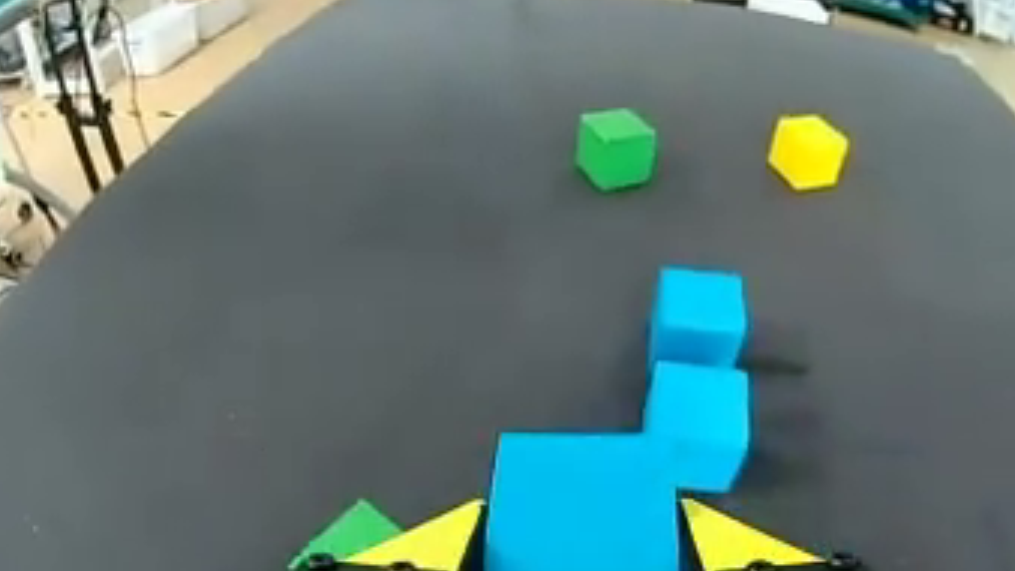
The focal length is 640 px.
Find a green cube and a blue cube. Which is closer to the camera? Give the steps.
Green cube: at (617, 142), depth ≈ 31.4 cm
Blue cube: at (701, 323), depth ≈ 21.8 cm
Comparison: 21.8 < 31.4
Answer: blue cube
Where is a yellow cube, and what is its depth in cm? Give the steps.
Position in the image: (809, 151)
Edges: (771, 140), (843, 164)
Size in pixels = √((843 − 771)² + (164 − 140)²) = 76 px
Actual size ≈ 4.3 cm
Depth = focal length × actual size ÷ size in pixels = 640 × 4.3 ÷ 76 = 36.2 cm
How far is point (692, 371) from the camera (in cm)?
20.0
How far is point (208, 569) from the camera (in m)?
0.15
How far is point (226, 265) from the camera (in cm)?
26.0
